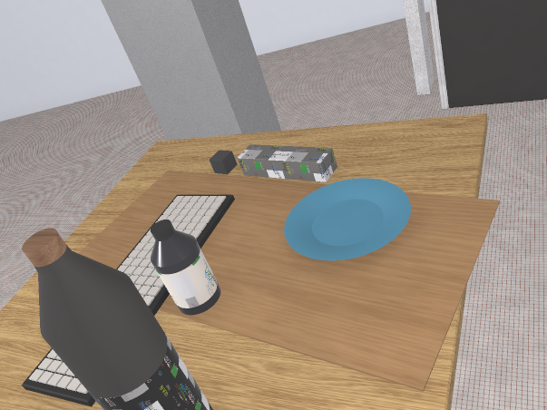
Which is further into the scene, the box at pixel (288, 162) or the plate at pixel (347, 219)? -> the box
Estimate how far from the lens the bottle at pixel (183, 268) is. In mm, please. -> 719 millimetres
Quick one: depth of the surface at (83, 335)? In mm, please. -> 439 millimetres
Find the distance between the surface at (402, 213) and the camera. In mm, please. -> 787 millimetres
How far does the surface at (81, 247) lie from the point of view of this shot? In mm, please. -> 1016 millimetres
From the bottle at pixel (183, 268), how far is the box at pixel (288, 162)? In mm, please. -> 326 millimetres
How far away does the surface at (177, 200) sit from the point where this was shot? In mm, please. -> 1007 millimetres
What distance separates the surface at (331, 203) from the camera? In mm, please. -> 874 millimetres
